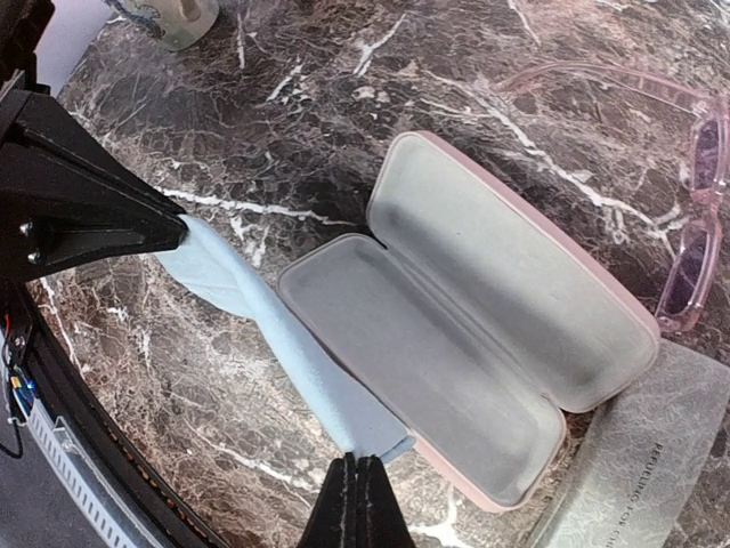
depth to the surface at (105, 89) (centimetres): 37.2
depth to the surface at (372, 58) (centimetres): 26.0
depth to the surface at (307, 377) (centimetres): 10.5
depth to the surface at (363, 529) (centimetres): 6.5
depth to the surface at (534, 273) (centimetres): 16.6
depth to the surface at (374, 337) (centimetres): 19.4
